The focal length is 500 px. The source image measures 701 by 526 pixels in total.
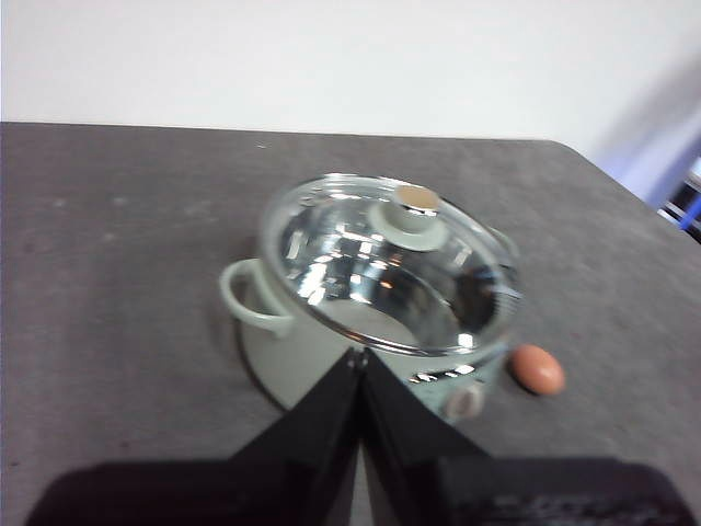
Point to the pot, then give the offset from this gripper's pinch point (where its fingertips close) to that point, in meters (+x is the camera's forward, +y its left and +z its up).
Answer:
[318, 356], offset (0.229, 0.029, -0.041)

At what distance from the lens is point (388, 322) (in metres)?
0.543

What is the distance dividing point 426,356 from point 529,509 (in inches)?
11.55

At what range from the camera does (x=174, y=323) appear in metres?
0.492

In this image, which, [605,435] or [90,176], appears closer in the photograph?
[605,435]

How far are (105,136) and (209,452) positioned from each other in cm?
50.9

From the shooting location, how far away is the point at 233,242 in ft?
1.991

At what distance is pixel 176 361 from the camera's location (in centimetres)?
46.0

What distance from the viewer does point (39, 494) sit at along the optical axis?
351mm

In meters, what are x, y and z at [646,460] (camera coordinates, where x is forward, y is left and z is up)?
(0.511, -0.295, -0.202)

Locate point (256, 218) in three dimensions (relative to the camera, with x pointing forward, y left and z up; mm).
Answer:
(654, 134, 59)

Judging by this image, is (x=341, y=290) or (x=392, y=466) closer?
(x=392, y=466)

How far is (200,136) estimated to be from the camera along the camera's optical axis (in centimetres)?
77.2

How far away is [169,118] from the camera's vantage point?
2.548 ft

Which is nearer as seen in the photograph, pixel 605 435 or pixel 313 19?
pixel 605 435

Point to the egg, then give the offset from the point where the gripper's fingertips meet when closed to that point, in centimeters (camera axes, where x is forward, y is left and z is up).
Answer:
[538, 369], offset (40.0, -19.2, -8.7)

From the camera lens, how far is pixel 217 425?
42.3 centimetres

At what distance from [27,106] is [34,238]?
0.873 feet

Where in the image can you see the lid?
(389, 263)

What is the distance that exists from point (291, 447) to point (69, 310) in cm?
47.2
